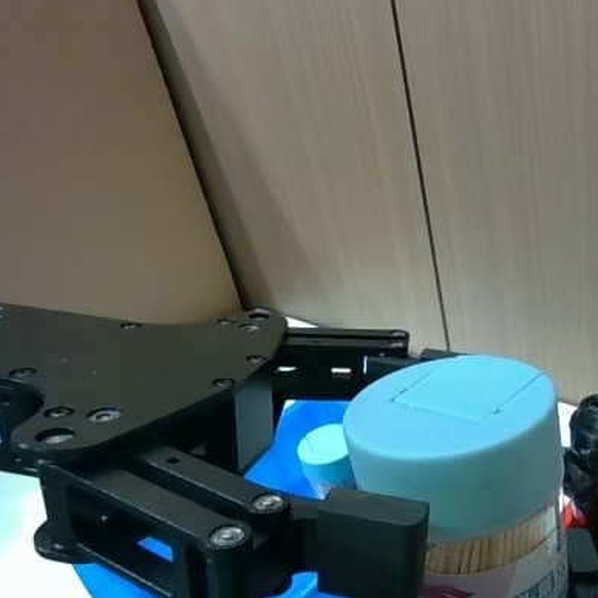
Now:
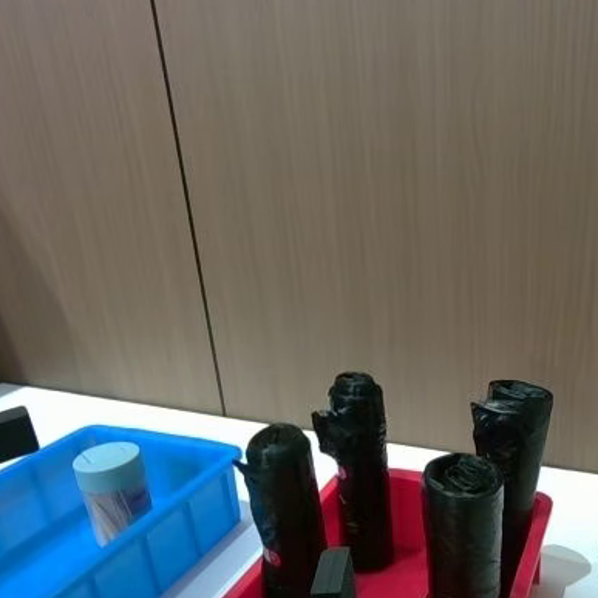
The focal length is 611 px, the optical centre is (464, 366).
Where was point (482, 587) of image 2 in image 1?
out of view
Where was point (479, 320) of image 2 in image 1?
out of view
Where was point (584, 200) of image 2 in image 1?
out of view
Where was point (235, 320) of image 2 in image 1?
[462, 265]
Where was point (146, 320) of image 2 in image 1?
[373, 257]
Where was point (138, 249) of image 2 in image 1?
[363, 181]
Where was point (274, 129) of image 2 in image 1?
[511, 31]
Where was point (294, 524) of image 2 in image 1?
out of view
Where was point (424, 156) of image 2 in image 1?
out of view
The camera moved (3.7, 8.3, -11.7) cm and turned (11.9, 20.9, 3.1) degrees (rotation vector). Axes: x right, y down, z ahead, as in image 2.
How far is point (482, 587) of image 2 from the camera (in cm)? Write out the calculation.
In image 1: out of view, so can't triangulate
Depth by eye ≈ 32.8 cm
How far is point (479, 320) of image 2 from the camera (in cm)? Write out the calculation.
In image 1: out of view, so can't triangulate
Depth by eye ≈ 61.1 cm
